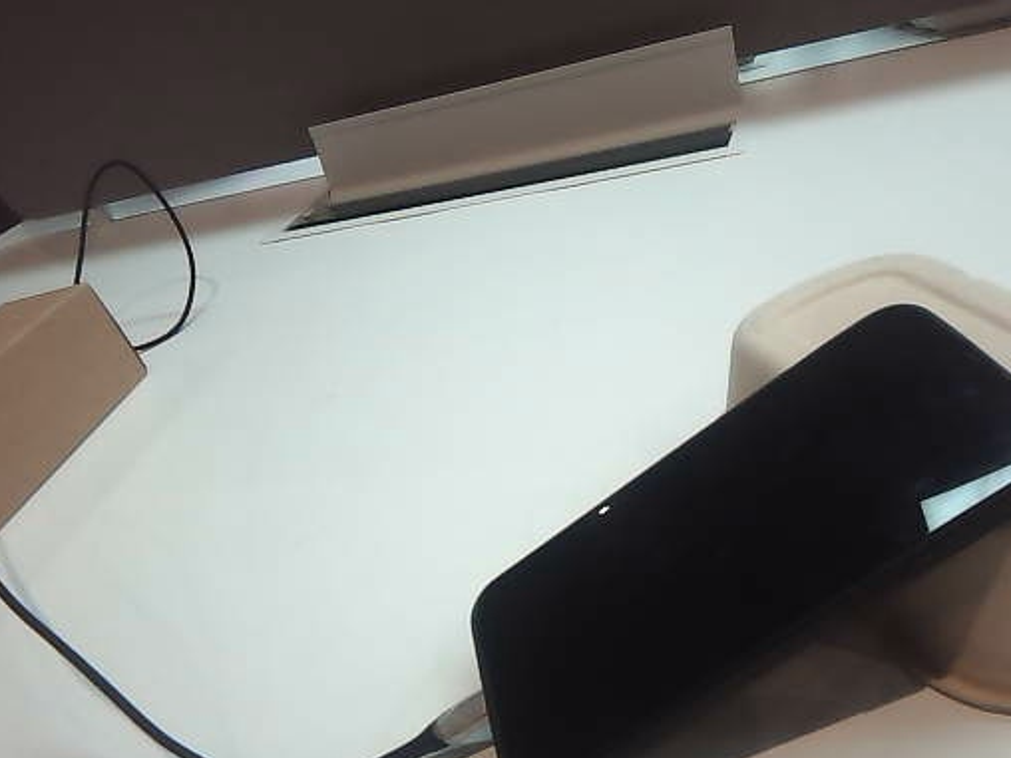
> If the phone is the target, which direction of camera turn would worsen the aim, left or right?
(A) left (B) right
(A)
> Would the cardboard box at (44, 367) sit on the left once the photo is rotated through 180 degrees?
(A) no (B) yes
(A)
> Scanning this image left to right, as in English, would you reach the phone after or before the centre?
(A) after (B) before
(A)
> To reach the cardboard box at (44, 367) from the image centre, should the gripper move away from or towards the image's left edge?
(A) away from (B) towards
(B)
